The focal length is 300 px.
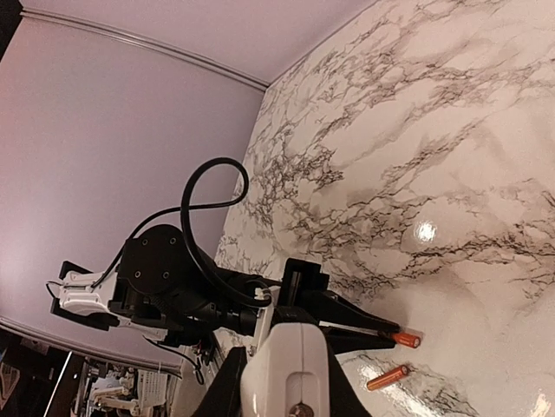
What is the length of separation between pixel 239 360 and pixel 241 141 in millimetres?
911

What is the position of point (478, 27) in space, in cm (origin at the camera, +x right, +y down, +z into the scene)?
(20.7, -17.8, 21.1)

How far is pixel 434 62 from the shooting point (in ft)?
0.872

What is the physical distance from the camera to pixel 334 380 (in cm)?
7.1

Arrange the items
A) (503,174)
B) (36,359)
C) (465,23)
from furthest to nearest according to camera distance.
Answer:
(36,359)
(465,23)
(503,174)

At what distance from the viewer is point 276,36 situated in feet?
2.187

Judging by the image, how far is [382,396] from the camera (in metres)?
0.212

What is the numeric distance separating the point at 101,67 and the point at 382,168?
3.033 feet

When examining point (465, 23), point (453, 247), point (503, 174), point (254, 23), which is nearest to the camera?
point (503, 174)

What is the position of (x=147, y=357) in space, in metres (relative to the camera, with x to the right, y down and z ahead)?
(-0.421, 0.516, 0.875)

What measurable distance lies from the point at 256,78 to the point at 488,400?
98.8cm

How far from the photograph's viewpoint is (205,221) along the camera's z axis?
90.7 centimetres

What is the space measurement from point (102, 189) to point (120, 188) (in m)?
0.056

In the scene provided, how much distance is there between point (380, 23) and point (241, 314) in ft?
1.467

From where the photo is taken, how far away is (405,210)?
0.265 meters

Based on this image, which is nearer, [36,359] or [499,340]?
[499,340]

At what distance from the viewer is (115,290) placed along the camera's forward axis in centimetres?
29.4

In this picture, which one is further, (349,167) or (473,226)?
(349,167)

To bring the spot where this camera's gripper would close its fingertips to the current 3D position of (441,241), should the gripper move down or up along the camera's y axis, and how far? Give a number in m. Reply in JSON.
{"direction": "up", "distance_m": 0.023}

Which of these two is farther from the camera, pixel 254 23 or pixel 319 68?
pixel 254 23

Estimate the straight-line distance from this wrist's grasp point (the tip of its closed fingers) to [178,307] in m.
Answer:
0.146

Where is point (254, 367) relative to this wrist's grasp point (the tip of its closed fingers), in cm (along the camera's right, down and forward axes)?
(-0.7, -0.8, -2.2)

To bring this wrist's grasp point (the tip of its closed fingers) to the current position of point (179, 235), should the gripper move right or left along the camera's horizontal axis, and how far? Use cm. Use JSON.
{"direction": "left", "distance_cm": 7.0}

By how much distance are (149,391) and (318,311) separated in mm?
1199

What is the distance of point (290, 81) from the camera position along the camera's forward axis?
0.707m

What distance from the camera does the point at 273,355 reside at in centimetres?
6.9

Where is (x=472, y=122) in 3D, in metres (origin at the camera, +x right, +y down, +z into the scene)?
(0.174, -0.073, 0.211)
